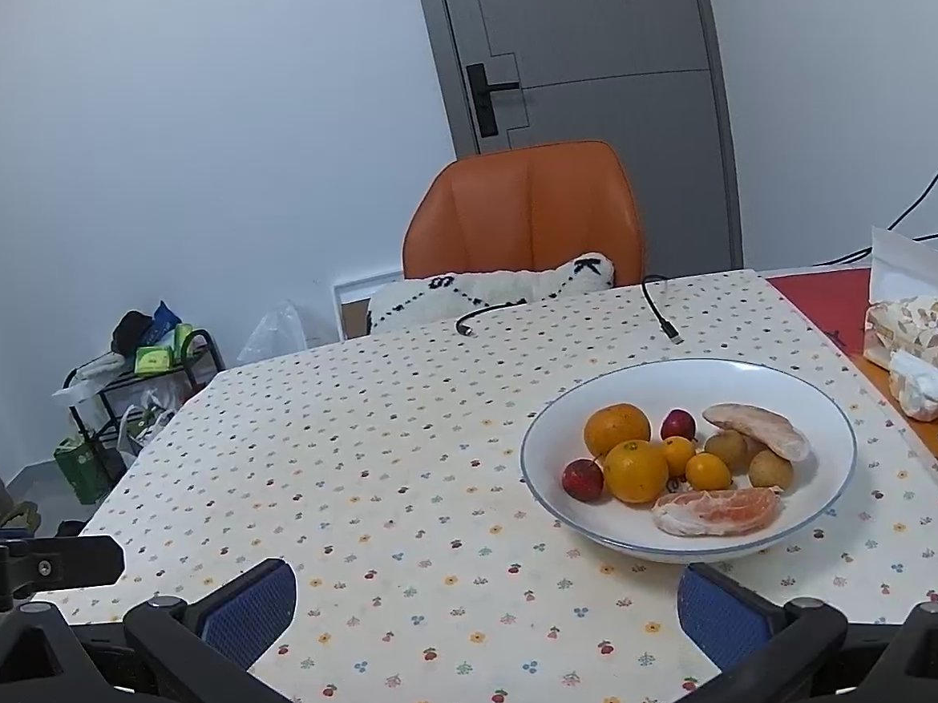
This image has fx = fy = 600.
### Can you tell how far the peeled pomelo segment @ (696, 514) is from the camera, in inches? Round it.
The depth is 12 inches.

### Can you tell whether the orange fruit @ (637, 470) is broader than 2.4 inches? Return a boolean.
false

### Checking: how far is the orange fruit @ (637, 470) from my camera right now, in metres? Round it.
Maybe 0.34 metres.

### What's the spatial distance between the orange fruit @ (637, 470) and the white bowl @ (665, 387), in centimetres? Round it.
It comes to 11 centimetres.

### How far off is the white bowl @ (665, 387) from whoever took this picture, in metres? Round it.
About 0.43 metres.

